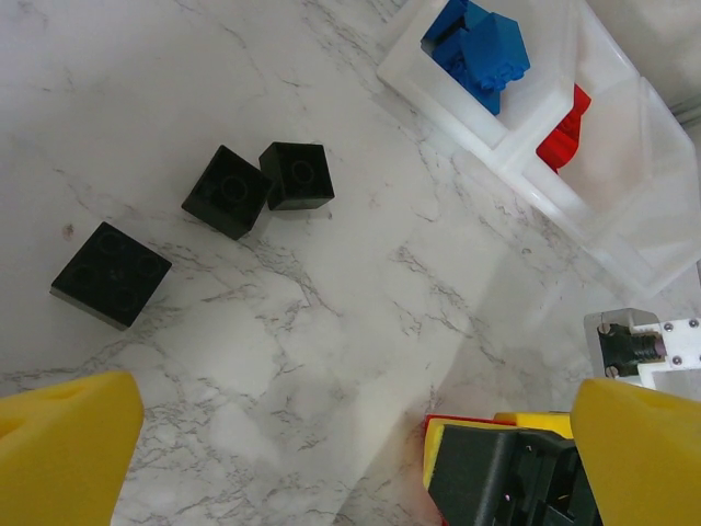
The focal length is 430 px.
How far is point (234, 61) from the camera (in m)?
0.25
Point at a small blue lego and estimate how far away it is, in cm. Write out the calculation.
Location: (495, 54)
Opposite edges: (465, 61), (523, 43)
Apparent size = √((523 - 465)² + (61 - 43)²) = 61 px
Physical size ≈ 4.2 cm
Depth = focal length × physical size / apparent size = 430 × 4.2 / 61 = 29.6 cm
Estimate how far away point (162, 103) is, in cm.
21.8
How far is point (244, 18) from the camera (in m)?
0.26
